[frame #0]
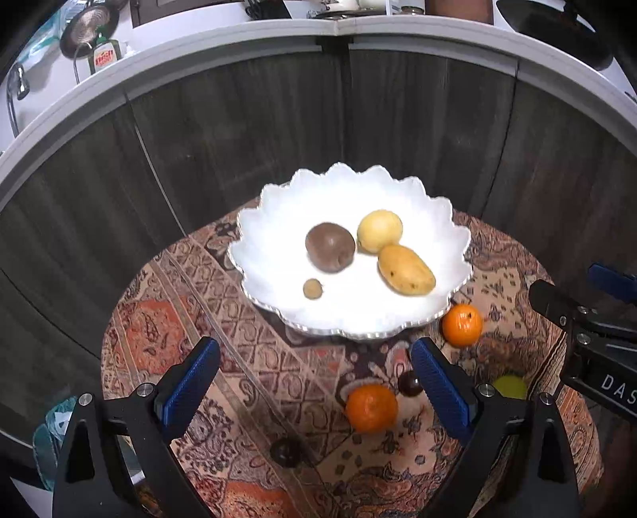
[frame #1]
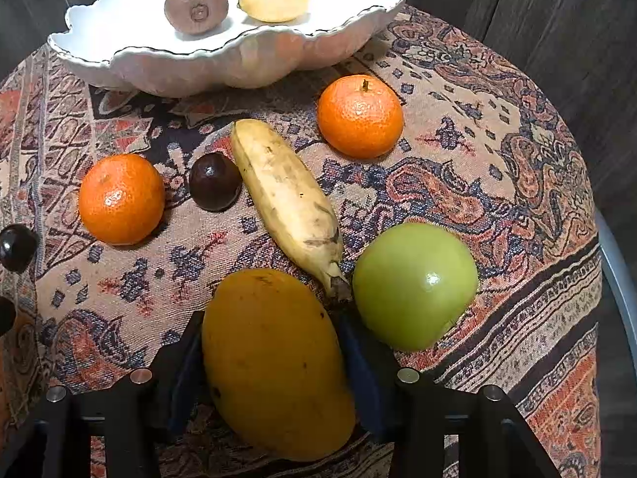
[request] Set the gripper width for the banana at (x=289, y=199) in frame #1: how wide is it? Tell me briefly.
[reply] Close to 2.9 centimeters.
